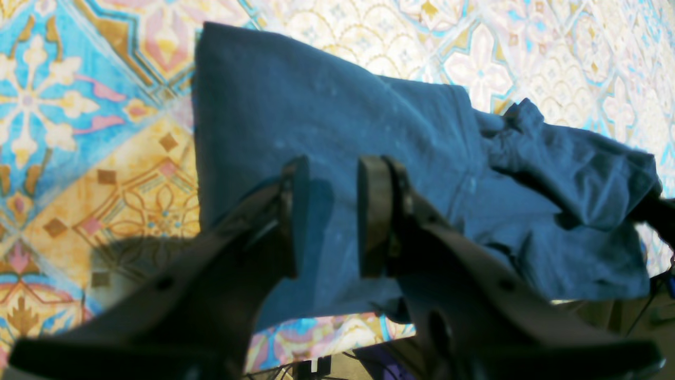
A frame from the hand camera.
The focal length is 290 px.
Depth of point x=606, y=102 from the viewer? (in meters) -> About 0.333 meters
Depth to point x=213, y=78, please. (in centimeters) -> About 14.7 centimeters
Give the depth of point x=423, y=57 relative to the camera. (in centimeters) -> About 22.8 centimeters
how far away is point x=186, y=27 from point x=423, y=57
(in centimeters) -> About 16.7 centimeters
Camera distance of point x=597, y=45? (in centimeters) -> About 32.8 centimeters
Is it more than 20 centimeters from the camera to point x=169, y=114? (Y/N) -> N
